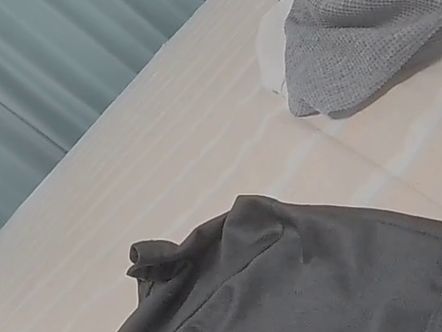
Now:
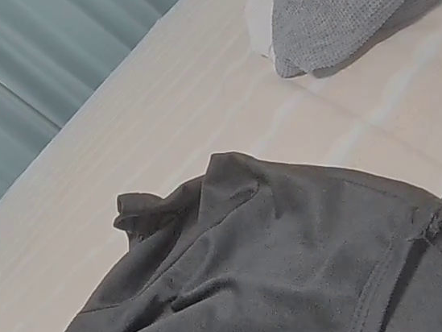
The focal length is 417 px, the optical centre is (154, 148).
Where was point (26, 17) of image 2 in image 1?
[32, 41]
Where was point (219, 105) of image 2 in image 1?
[231, 142]
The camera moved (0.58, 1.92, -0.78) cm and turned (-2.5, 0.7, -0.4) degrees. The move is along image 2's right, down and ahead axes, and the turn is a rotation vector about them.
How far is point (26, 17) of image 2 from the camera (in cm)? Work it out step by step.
Same point in image 1: (32, 41)
Lens distortion: too large to triangulate
Depth ≈ 146.2 cm
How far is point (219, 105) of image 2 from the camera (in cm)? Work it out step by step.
Same point in image 1: (231, 142)
Lens distortion: small
Without the rotation = (231, 142) rotated by (2.5, -0.7, 0.4) degrees = (226, 124)
Shift in y = 124 − 105 = 19 px
Pixels from centre = 124 − 148 = -24 px
Depth = (focal length × move down − pixels from centre × move ahead) / shift = (417 × 1.92 − (-24) × (-0.78)) / 19 = (800.64 − 18.72) / 19 = 781.92 / 19 = 41.2 cm
